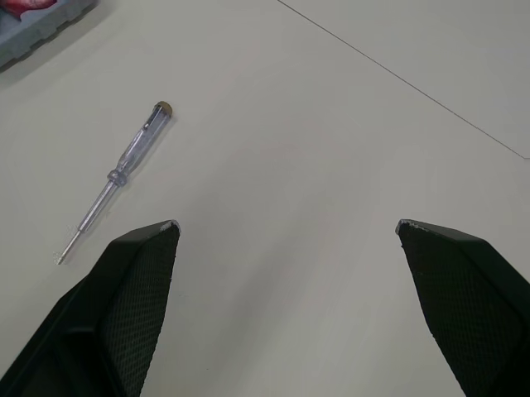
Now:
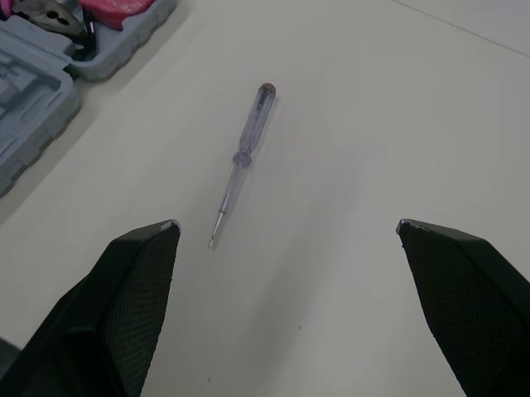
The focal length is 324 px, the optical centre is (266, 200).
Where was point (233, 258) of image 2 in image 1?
hidden
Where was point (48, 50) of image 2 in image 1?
out of view
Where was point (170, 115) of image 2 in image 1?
[56, 120]
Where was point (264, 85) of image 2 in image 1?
[159, 103]
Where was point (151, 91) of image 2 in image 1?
[43, 92]
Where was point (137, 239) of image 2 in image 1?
on the gripper
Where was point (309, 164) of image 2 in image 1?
[187, 192]
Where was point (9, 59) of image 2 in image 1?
out of view
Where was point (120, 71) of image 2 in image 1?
[15, 65]
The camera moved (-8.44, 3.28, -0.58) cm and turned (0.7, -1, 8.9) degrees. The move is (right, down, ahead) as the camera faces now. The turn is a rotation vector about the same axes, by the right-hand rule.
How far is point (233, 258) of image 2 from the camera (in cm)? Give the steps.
Same point in image 1: hidden, so can't triangulate
Estimated depth ≈ 21.2 cm
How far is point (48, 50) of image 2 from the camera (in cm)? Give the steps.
Same point in image 1: out of view, so can't triangulate
Estimated depth ≈ 22.8 cm
